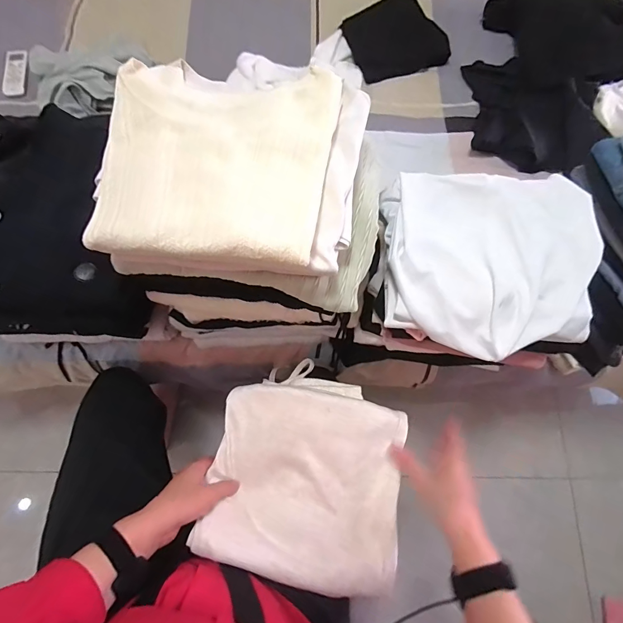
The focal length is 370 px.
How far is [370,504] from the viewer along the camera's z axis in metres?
0.481

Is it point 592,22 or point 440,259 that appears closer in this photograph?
point 440,259

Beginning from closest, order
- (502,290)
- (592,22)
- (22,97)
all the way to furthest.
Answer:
(502,290), (592,22), (22,97)

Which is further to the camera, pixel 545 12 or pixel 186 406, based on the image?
pixel 186 406

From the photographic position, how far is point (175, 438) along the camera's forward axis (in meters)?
1.042

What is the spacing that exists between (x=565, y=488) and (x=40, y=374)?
1316mm

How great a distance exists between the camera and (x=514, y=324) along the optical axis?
448 millimetres

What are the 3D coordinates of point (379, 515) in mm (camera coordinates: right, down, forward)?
(87, 262, 478)

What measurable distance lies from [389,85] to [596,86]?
0.453 m

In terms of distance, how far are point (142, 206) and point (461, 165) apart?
2.404ft

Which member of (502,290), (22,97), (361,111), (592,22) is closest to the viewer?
(361,111)

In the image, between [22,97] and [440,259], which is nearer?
[440,259]

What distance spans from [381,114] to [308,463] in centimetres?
79.9

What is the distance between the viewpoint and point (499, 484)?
1038 mm

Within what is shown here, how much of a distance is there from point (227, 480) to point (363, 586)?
211 millimetres

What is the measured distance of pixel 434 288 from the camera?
46.2 centimetres

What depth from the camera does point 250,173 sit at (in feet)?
1.198

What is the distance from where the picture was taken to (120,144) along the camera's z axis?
0.385m

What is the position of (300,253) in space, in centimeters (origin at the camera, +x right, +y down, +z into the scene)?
(-1.0, -5.3, 34.0)

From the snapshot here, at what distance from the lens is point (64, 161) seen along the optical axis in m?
0.448

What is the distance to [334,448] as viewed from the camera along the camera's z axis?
49.1 centimetres

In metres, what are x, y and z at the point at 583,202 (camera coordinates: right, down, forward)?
(0.358, -0.144, 0.490)
